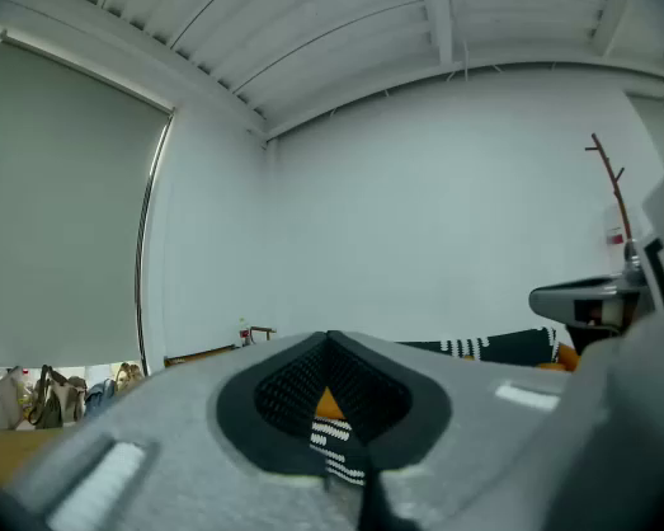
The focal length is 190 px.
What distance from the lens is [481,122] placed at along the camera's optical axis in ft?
3.245

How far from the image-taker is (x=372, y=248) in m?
1.381

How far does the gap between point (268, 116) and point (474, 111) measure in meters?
1.945

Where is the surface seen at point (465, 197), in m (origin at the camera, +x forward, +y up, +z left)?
(1.095, 0.436, -0.908)

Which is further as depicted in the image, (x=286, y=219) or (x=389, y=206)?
(x=286, y=219)

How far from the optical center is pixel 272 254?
1.786m

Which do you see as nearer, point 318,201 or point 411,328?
point 411,328

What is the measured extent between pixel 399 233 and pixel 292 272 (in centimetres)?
95.2

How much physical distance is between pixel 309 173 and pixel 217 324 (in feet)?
4.866

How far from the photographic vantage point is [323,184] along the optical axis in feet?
5.142

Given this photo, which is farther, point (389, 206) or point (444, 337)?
point (389, 206)

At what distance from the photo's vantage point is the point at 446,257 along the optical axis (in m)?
1.163

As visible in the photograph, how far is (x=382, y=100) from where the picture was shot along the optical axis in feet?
4.347

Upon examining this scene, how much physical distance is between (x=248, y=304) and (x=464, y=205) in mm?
1802

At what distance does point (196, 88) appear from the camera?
921mm

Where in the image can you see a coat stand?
[616,192]

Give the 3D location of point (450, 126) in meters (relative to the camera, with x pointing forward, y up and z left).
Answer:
(1.101, 1.035, -0.921)

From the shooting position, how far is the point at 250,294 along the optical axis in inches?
61.74
